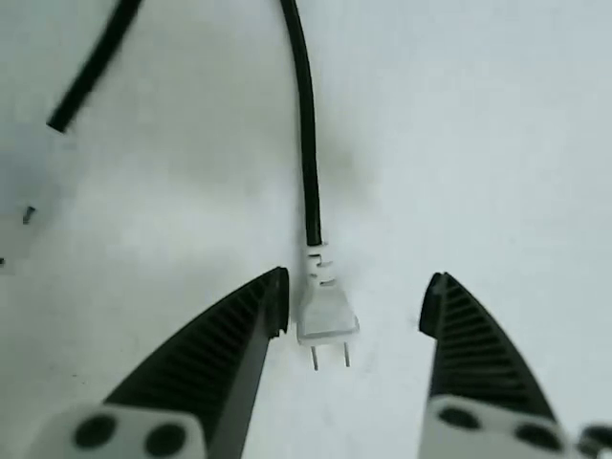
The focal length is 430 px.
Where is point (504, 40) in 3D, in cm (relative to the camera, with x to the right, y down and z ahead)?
(6.5, -5.8, 14.0)

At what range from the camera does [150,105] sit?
0.475ft

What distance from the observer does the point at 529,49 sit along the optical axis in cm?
14.2

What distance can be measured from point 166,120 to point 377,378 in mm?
132

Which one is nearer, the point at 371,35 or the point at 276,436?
the point at 371,35

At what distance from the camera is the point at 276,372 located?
18.4 centimetres

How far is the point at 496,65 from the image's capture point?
0.464ft

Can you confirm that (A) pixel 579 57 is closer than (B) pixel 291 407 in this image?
Yes

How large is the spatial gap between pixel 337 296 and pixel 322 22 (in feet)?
0.30

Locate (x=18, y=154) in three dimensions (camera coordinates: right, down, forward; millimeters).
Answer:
(-97, -24, 150)

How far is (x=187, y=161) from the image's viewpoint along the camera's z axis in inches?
5.96

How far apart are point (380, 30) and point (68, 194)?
12.0 centimetres

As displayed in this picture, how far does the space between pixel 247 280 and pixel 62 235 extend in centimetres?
7.0

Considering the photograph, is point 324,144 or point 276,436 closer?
point 324,144

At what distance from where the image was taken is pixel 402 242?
163 millimetres

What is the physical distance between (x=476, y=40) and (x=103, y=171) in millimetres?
132

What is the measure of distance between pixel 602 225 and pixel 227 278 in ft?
0.48

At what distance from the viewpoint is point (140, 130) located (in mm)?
148

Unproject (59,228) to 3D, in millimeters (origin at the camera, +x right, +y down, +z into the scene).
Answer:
(-88, 2, 160)

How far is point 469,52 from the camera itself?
0.14 metres

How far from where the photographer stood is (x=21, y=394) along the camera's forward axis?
0.18m
